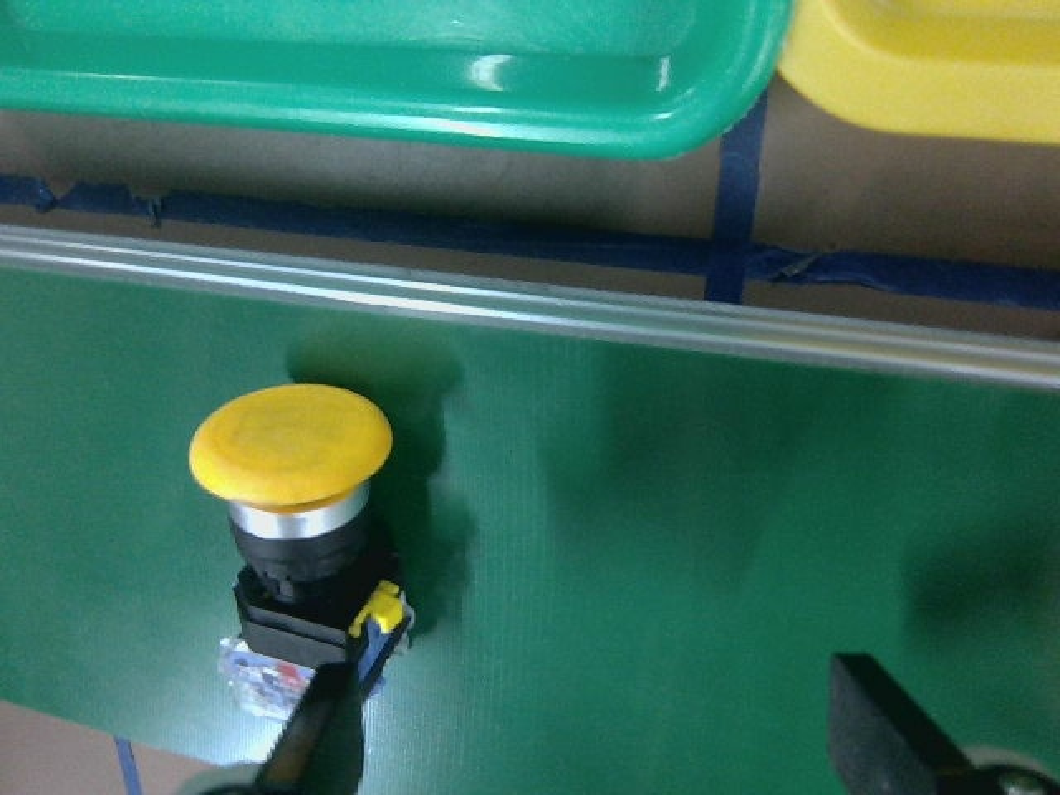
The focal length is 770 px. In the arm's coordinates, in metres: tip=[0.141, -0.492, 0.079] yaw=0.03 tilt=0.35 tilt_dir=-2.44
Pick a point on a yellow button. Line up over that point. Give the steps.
Yellow button: at (285, 448)
Where the gripper would land: (607, 619)
Error right in the image ≈ -0.062 m
Error up in the image ≈ 0.047 m
Image right, in the arm's axes = (cos(yaw), sin(yaw)) = (cos(0.03), sin(0.03)) = (1.000, 0.030)
Image up, in the arm's axes = (-sin(yaw), cos(yaw)) = (-0.030, 1.000)
Move = error right × image right + error up × image up = -0.062 × (1.000, 0.030) + 0.047 × (-0.030, 1.000) = (-0.063, 0.045) m
Goal = tip + move = (0.141, -0.492) + (-0.063, 0.045) = (0.078, -0.447) m
Distance to move = √((-0.063)² + 0.045²) = 0.077 m
Lined up already (within 0.02 m)? 0.077 ≥ 0.02, so no
